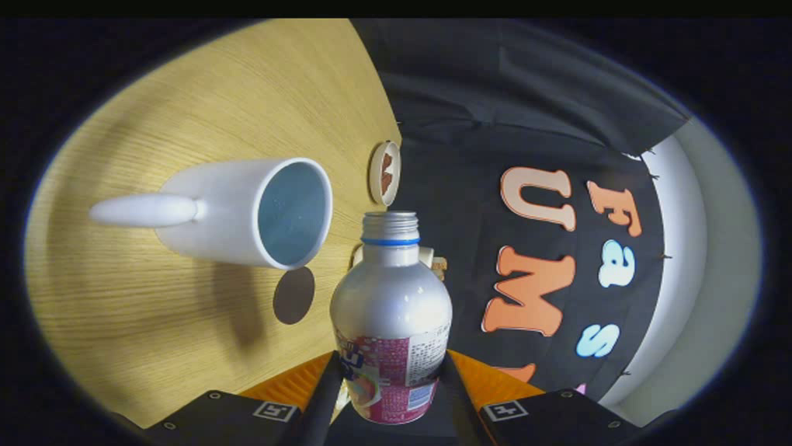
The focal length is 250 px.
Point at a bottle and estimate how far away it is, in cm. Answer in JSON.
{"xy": [390, 311], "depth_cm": 10.5}
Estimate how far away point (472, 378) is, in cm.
10.5
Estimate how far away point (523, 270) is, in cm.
61.8
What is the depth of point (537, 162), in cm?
59.3
